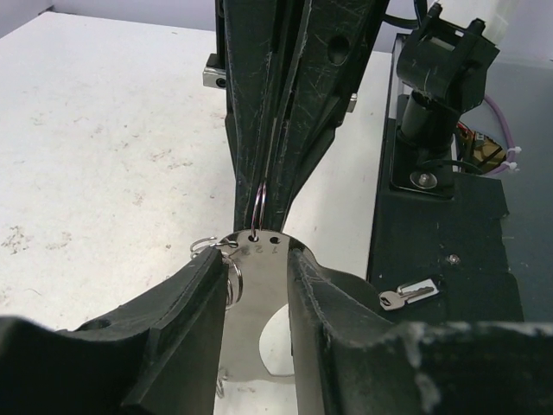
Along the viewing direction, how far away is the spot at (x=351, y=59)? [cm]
The spot at (x=351, y=59) sits about 13.6 centimeters away.
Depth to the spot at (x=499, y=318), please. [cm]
The spot at (x=499, y=318) sits about 32.7 centimeters away.
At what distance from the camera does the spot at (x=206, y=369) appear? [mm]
100 millimeters or so.
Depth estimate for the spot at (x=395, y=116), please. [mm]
Maybe 527 millimeters.
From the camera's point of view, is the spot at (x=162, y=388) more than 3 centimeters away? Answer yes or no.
yes
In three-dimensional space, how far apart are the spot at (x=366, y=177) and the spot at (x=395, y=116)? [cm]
That's roughly 13.7 centimeters.
